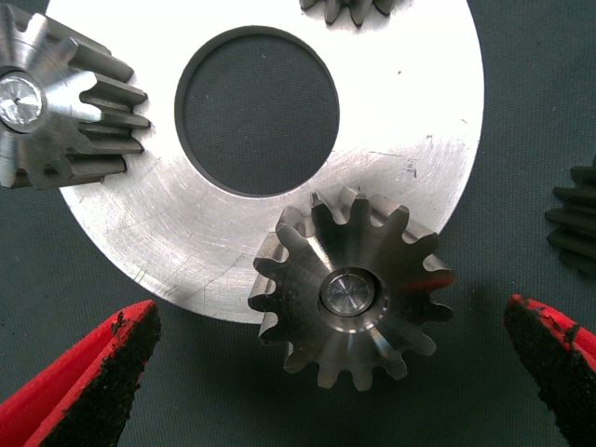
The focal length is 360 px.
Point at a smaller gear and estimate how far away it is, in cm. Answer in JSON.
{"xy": [575, 229], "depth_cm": 11.6}
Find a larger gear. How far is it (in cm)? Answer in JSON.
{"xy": [350, 294], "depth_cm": 9.4}
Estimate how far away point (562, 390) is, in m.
0.08
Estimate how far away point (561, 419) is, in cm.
7.6
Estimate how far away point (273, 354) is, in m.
0.14
